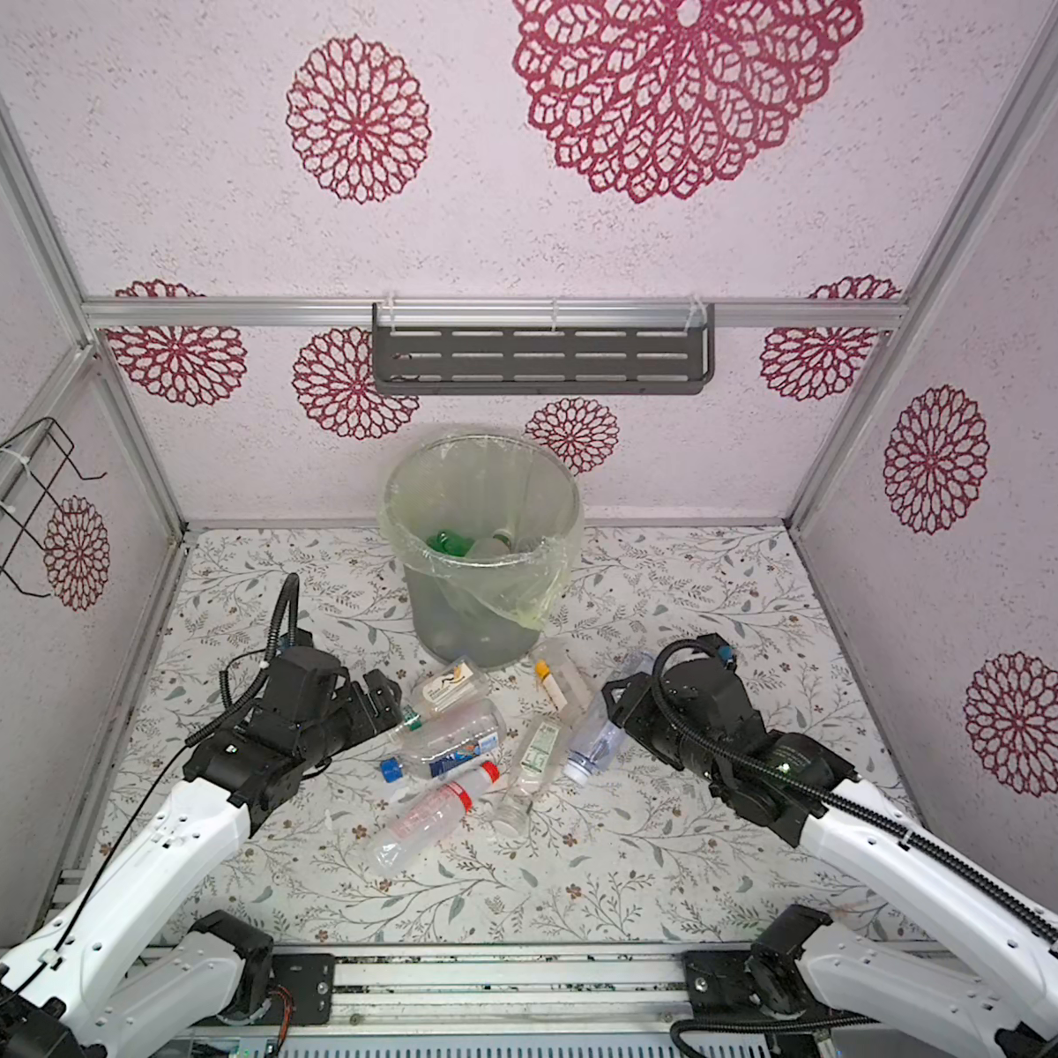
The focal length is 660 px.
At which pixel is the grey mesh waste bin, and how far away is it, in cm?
(482, 525), 105.6 cm
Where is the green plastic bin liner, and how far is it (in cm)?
(496, 521), 105.4 cm
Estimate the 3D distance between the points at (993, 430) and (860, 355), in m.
0.257
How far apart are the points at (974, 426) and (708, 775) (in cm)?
64.3
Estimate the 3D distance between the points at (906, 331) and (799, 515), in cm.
37.3
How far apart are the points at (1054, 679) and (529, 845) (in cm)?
64.3
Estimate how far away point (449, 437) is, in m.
0.950
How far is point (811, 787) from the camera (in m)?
0.530
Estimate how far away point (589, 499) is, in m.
1.256
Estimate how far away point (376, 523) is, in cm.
87.4
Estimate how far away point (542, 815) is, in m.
0.885
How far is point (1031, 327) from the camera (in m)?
0.781
